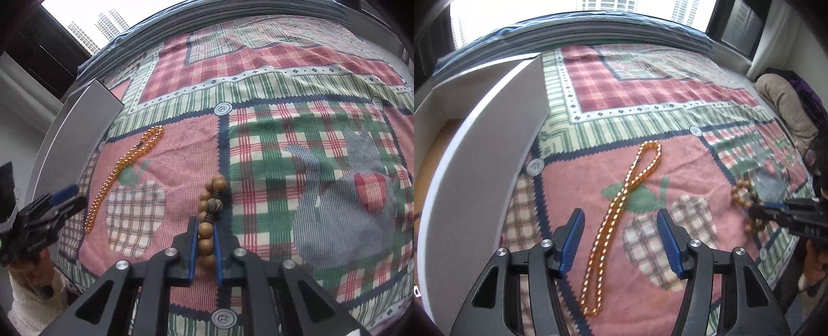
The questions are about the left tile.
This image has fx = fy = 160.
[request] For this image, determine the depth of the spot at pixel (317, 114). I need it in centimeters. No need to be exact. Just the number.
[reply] 14
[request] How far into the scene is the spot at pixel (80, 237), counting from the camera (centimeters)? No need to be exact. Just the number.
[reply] 21
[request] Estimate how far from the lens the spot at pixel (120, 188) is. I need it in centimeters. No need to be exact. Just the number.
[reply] 21
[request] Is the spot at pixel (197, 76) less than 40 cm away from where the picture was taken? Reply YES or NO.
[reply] YES.
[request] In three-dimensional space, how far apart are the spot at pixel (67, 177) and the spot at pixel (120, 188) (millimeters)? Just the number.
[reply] 161
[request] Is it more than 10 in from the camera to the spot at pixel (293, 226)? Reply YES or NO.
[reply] NO.
